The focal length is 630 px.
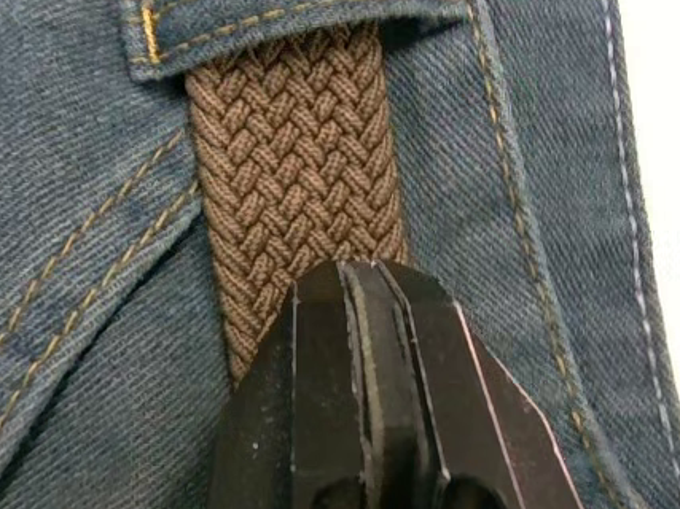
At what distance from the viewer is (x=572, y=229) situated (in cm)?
10.1

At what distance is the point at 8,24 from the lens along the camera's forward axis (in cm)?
8.6

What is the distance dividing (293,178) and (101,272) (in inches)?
1.18

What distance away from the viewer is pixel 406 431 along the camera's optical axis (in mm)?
61

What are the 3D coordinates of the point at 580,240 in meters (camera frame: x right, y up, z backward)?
(0.039, 0.002, -0.101)

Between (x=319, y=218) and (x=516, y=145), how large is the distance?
3.4 centimetres

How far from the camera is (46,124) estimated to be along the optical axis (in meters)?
0.086

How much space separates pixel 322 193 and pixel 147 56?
0.032m

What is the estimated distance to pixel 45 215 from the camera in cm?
8.4

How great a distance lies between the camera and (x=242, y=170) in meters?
0.093

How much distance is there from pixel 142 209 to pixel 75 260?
0.46 inches

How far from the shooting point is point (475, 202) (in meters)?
0.099

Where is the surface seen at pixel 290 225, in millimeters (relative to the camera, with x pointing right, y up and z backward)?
(-7, 4, -93)

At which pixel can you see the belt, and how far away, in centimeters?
(289,145), 9.2 centimeters

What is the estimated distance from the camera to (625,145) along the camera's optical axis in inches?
4.01
